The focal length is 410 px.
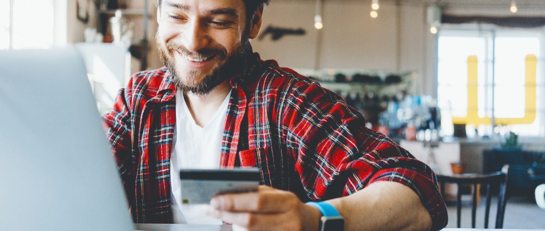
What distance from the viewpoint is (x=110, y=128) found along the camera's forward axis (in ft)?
3.86

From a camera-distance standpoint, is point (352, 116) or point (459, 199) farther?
point (459, 199)

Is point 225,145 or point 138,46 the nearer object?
point 225,145

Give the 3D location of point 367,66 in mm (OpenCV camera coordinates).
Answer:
(1717, -894, 7379)

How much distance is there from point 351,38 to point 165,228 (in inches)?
274

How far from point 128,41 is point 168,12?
413 cm

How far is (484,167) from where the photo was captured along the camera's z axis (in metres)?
6.74

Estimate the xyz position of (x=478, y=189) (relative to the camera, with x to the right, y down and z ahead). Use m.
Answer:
(2.51, 0.91, 4.97)

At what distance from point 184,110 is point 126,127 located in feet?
0.56

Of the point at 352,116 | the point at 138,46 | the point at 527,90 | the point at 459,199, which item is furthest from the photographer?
the point at 527,90

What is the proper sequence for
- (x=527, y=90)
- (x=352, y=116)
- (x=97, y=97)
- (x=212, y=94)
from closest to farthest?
1. (x=352, y=116)
2. (x=212, y=94)
3. (x=97, y=97)
4. (x=527, y=90)

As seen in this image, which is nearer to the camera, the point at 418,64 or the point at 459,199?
the point at 459,199

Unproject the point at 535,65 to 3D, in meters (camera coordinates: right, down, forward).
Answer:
(4.56, -0.86, 7.04)

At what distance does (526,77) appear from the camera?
7031 mm

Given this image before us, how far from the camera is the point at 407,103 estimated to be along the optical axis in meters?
6.04

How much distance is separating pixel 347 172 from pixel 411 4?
7172mm

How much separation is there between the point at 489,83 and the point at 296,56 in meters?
3.41

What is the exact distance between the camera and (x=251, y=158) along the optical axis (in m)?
1.09

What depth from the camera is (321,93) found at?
1.08m

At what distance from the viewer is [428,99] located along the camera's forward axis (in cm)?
633

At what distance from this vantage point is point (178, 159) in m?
1.14

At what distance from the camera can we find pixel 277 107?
1101 millimetres

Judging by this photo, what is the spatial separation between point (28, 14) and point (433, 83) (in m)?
6.21
